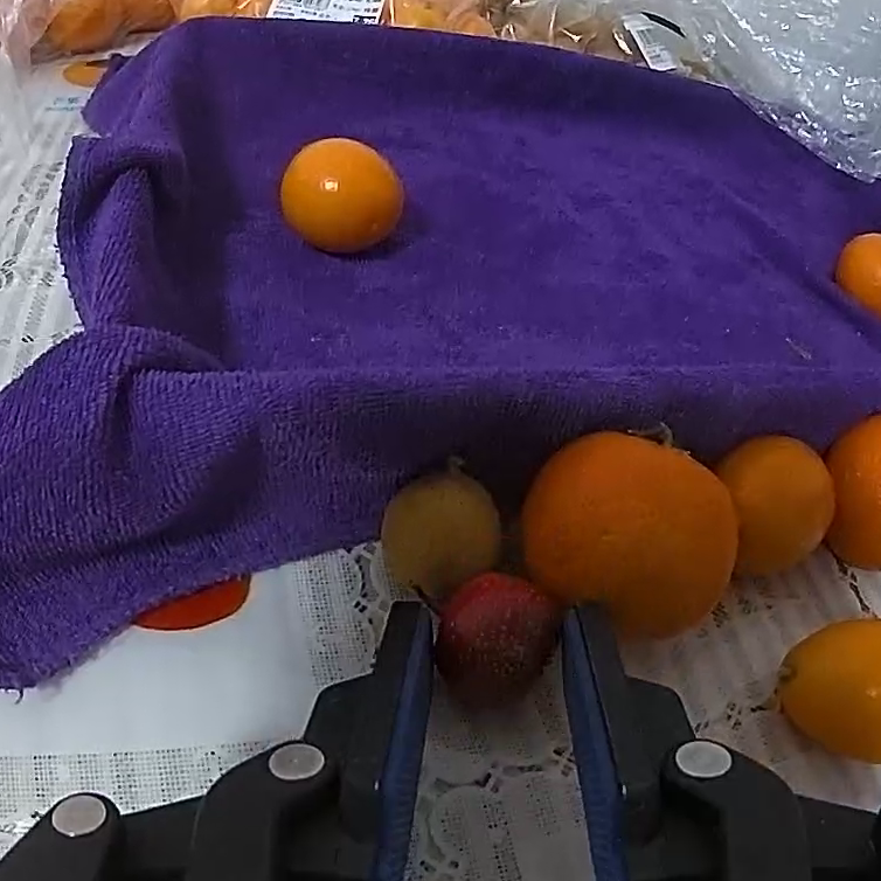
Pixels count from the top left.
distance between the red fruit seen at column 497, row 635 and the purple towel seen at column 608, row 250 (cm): 16
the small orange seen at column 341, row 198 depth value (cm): 18
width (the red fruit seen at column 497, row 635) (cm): 2
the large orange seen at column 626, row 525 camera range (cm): 12
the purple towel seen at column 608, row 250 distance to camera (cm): 24
